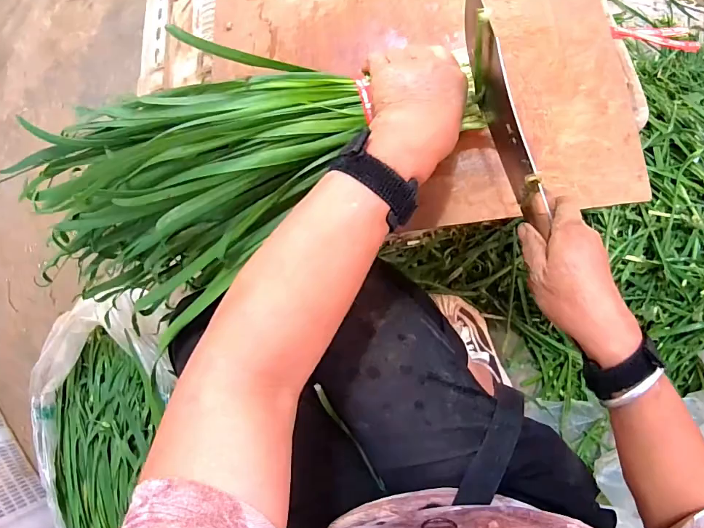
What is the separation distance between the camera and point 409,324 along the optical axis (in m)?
0.403

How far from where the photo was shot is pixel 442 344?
1.350ft

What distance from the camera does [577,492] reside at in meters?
0.354

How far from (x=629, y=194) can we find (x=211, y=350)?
401 mm

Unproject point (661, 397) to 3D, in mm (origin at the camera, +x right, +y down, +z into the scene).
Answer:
(216, 100, 254)

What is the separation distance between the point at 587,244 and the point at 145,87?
19.96 inches

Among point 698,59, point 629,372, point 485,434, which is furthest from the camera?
point 698,59

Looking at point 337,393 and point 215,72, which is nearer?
point 337,393

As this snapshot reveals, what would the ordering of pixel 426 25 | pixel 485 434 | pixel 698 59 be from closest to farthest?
pixel 485 434 < pixel 426 25 < pixel 698 59

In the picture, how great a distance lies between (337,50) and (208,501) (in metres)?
0.417

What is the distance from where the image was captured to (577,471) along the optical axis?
375 mm

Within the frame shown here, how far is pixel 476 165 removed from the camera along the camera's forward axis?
406mm

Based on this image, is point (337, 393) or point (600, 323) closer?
point (600, 323)

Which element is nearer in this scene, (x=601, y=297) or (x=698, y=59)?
(x=601, y=297)

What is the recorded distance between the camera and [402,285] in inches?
17.26

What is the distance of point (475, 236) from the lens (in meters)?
0.720

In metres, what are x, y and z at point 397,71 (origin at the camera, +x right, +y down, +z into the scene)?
(0.031, -0.152, 0.329)

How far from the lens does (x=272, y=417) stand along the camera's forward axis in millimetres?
231

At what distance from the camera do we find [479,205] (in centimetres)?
40.4

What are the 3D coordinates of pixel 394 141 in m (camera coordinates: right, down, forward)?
(0.027, -0.081, 0.289)

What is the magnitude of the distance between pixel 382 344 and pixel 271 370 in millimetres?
170

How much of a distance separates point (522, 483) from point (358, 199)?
0.297 metres

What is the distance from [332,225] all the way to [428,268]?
0.522 m
